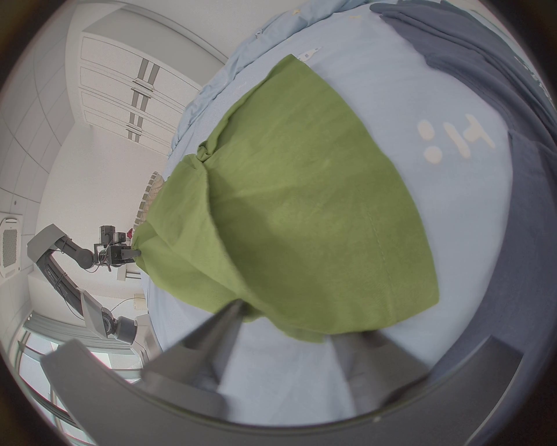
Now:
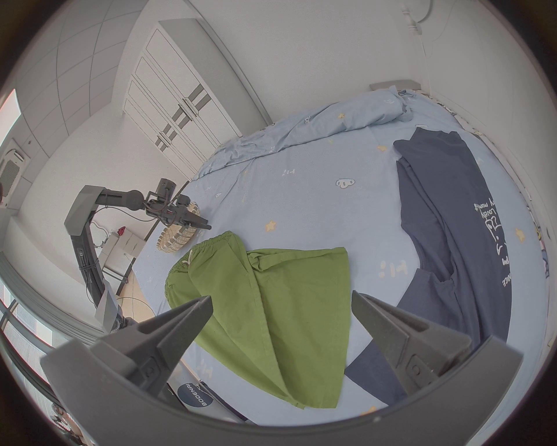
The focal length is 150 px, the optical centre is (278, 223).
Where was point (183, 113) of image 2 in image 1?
[139, 95]
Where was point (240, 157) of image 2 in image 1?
[200, 107]
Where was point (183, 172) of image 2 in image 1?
[162, 152]
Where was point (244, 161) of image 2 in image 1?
[204, 109]
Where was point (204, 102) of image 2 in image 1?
[155, 73]
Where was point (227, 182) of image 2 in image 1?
[188, 137]
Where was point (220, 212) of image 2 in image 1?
hidden
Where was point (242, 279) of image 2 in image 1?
[174, 241]
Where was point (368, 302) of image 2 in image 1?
on the gripper
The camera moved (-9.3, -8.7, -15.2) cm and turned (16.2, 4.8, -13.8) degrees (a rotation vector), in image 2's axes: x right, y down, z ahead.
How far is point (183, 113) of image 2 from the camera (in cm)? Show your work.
In image 1: (139, 95)
Lens distortion: too large to triangulate
Estimated depth ≈ 122.6 cm
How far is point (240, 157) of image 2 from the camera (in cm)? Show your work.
In image 1: (200, 107)
Lens distortion: too large to triangulate
Estimated depth ≈ 88.9 cm
